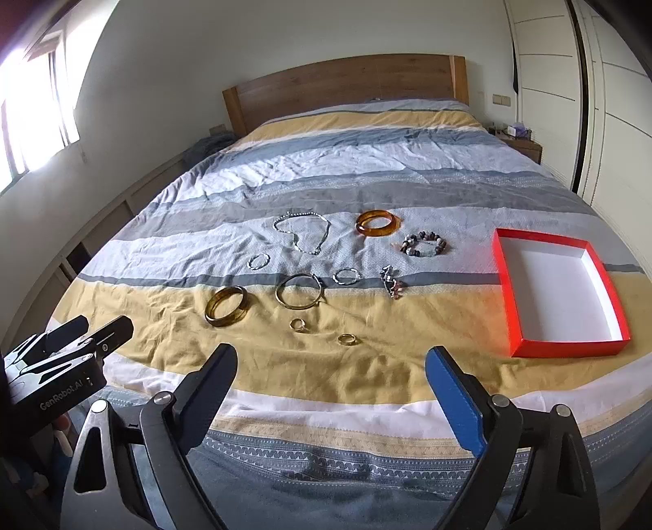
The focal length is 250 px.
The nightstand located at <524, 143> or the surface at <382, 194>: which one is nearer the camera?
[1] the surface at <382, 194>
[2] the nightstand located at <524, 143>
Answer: 1
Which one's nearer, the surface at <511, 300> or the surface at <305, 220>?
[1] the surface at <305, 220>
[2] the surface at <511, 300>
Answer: 2
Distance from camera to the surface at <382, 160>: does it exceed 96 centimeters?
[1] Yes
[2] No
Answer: 2
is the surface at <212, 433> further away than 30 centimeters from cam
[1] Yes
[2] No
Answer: 2
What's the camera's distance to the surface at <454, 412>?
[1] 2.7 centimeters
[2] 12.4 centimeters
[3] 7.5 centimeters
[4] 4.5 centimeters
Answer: 3
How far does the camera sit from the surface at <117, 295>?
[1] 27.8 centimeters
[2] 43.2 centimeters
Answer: 2
